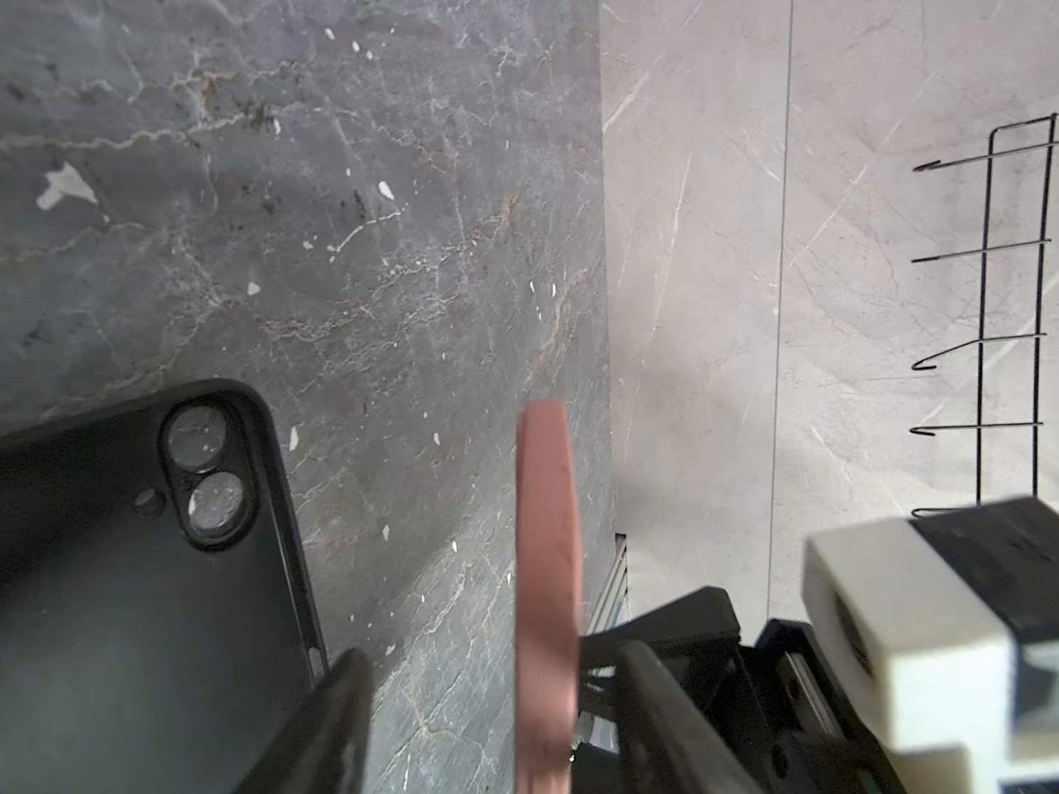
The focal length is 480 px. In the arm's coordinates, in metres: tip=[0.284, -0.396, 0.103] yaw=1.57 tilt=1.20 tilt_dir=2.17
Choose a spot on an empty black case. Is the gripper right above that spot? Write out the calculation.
Empty black case: pixel (93, 595)
Where the gripper would land: (219, 620)
Error right in the image ≈ -0.030 m
Error up in the image ≈ 0.014 m
Image right, in the arm's axes = (cos(yaw), sin(yaw)) = (cos(1.57), sin(1.57)) = (0.001, 1.000)
Image up, in the arm's axes = (-sin(yaw), cos(yaw)) = (-1.000, 0.001)
Move = error right · image right + error up · image up = -0.030 · (0.001, 1.000) + 0.014 · (-1.000, 0.001) = (-0.014, -0.030) m
Goal = tip + move = (0.284, -0.396) + (-0.014, -0.030) = (0.270, -0.426) m
Distance to move = √((-0.014)² + (-0.030)²) = 0.033 m
Lined up (within 0.02 m)? 0.033 ≥ 0.02, so no
